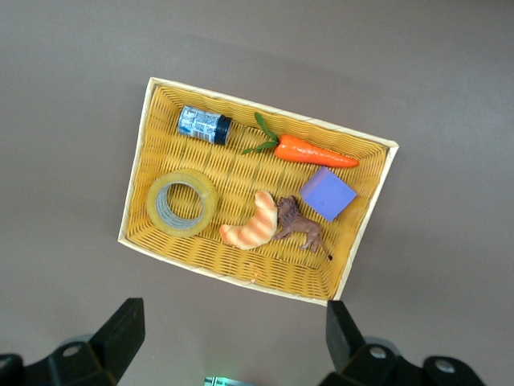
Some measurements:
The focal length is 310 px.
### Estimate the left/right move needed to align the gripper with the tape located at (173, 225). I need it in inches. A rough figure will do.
5 inches left

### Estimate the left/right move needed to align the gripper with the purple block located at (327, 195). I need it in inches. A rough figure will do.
5 inches right

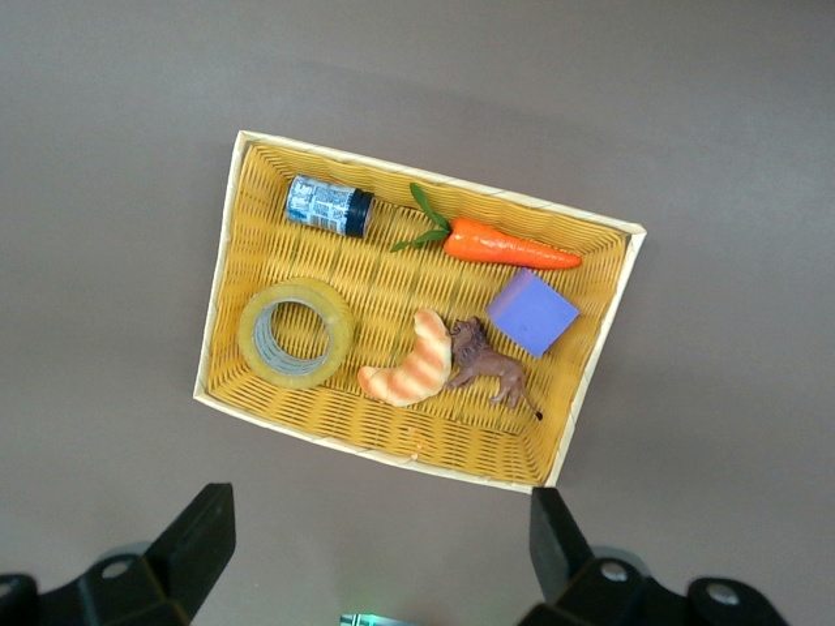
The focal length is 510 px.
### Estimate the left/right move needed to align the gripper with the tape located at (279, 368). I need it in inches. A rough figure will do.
5 inches left

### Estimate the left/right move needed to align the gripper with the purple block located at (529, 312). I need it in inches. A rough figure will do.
5 inches right

